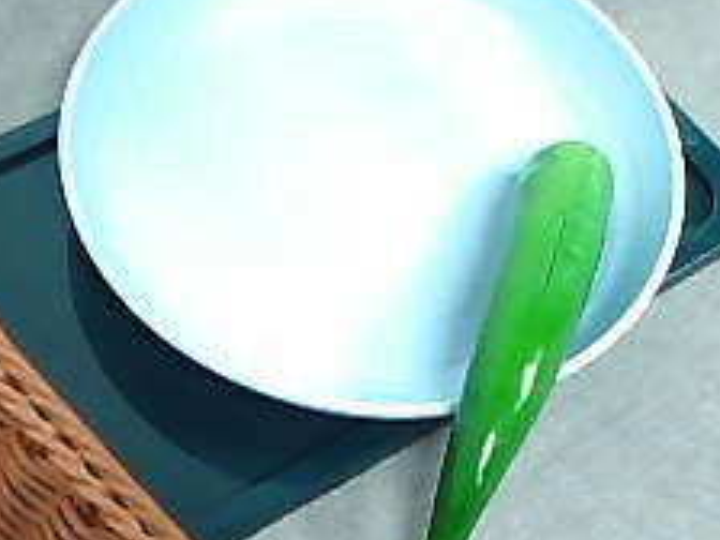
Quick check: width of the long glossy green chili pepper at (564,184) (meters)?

It measures about 0.024 meters.

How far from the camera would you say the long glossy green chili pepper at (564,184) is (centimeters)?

I'd say 45.6 centimeters.

